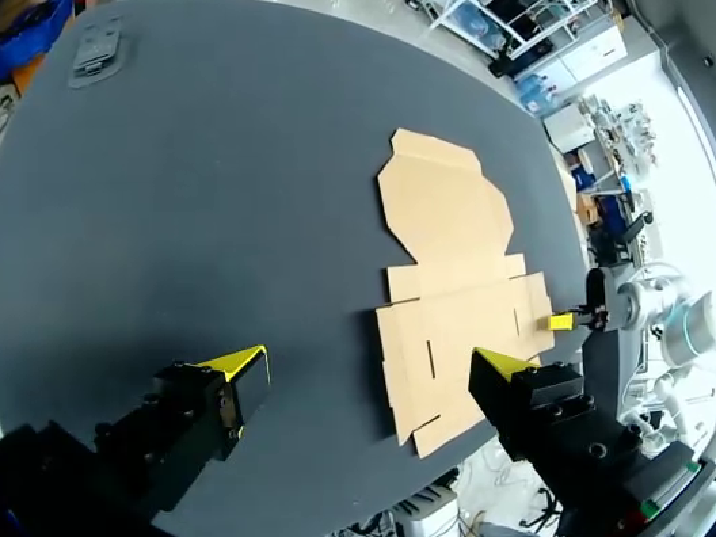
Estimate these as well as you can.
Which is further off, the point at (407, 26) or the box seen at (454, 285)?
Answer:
The point at (407, 26).
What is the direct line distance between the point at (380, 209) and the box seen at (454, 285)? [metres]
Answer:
Around 0.130 m.
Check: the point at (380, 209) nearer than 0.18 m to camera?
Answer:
No.
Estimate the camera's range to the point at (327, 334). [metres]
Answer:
Around 0.246 m.
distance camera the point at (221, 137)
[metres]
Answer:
Around 0.228 m.
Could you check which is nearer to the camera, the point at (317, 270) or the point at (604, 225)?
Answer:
The point at (317, 270).
